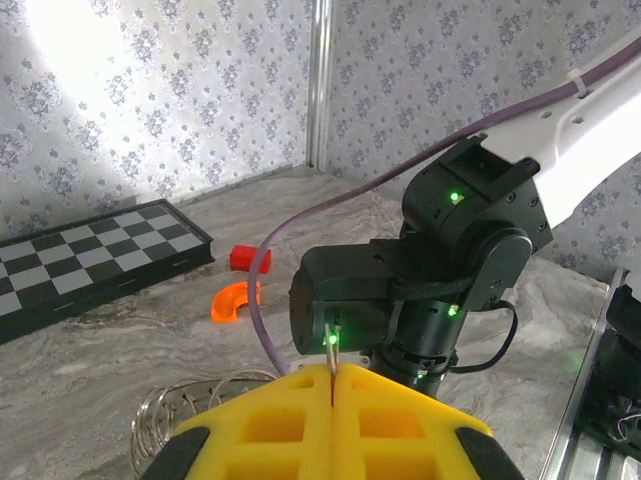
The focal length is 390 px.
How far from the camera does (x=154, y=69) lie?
26.77 inches

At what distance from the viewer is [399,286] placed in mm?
239

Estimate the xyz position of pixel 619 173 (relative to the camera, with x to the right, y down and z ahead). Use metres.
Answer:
(0.499, -0.114, 0.659)

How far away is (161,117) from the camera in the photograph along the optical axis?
2.367 feet

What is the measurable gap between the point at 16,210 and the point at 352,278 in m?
0.614

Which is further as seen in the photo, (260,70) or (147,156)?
(260,70)

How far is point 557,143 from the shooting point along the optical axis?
22.3 cm

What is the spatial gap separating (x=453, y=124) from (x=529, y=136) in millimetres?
629

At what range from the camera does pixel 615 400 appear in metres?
0.446

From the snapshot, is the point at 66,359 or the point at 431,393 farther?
the point at 66,359

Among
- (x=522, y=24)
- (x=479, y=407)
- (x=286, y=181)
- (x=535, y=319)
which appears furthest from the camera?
(x=286, y=181)

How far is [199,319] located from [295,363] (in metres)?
0.149

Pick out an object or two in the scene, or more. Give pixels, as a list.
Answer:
- thin metal keyring (331,360)

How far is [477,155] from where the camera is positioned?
25.0 centimetres

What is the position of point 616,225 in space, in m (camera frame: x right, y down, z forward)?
(0.517, -0.027, 0.690)

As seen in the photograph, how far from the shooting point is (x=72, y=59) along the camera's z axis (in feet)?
1.914

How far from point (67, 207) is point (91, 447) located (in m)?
0.434

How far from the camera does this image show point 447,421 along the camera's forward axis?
65mm
